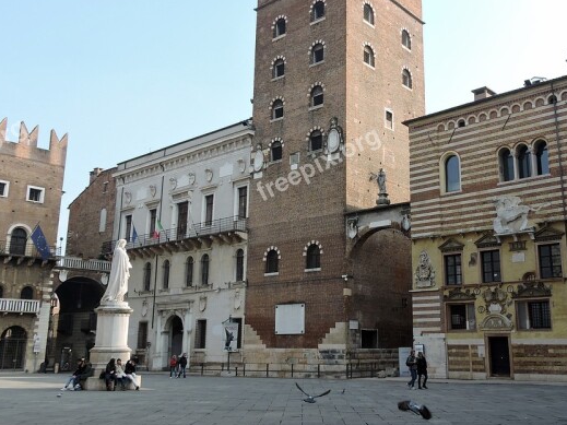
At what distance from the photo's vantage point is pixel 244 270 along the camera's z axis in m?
36.5

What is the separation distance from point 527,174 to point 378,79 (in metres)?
13.4

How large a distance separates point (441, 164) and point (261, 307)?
13.3m

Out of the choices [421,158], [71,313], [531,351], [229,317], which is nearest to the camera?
[531,351]

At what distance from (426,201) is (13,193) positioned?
29220 millimetres

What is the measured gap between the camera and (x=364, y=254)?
32.4 metres

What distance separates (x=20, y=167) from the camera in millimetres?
44515

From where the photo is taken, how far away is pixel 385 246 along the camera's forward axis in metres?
33.9

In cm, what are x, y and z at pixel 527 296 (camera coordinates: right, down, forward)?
(936, 324, 2356)

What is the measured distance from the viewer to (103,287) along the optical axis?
155 feet

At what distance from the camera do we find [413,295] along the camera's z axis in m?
27.1

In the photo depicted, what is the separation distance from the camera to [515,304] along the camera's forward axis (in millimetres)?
23929

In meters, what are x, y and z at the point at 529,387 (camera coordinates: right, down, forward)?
(8.43, 6.00, 21.07)

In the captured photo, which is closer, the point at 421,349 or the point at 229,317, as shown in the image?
the point at 421,349

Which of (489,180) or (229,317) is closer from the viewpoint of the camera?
(489,180)

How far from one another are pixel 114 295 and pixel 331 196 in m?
13.1

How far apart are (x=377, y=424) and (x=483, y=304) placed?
1404 centimetres

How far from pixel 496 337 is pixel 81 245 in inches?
1396

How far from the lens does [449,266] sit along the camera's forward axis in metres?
26.4

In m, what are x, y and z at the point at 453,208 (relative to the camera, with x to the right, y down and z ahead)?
(7.30, -0.19, 26.44)

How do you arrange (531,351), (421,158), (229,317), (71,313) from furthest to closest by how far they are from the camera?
(71,313)
(229,317)
(421,158)
(531,351)

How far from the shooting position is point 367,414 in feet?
46.0
